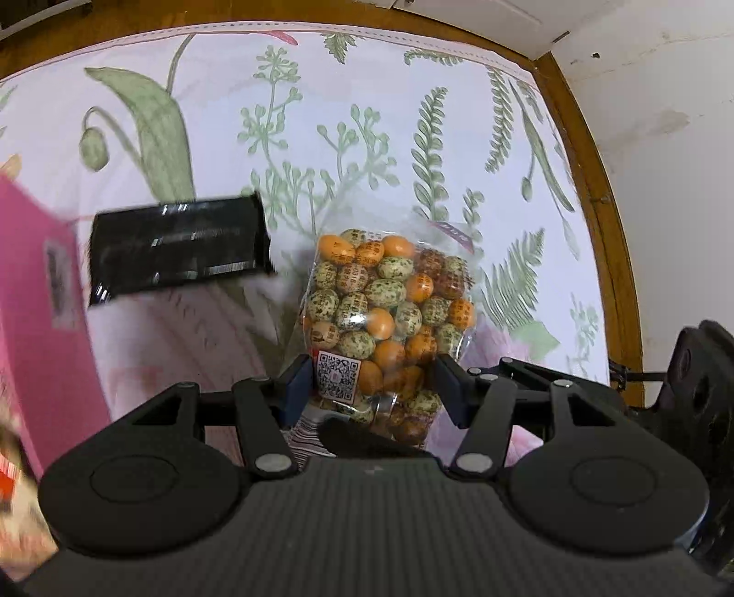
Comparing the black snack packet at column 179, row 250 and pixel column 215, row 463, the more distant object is the black snack packet at column 179, row 250.
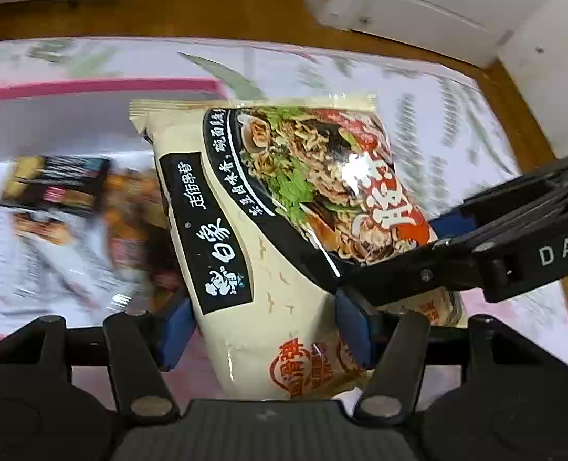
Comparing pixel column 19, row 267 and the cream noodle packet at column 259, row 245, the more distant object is pixel column 19, row 267.
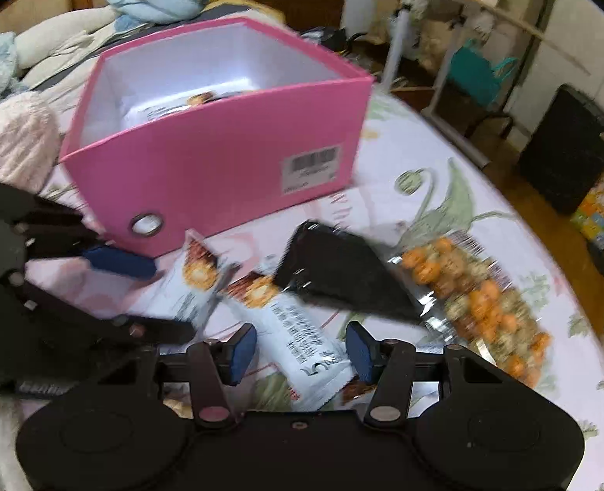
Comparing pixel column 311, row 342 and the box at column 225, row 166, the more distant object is the box at column 225, row 166.
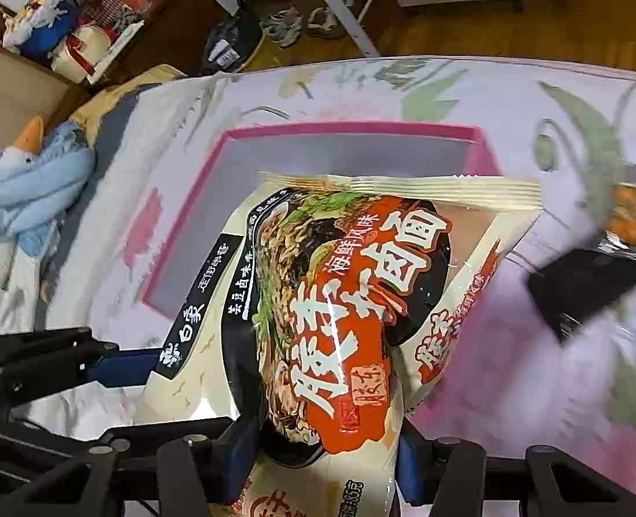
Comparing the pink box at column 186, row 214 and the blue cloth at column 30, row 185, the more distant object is the blue cloth.
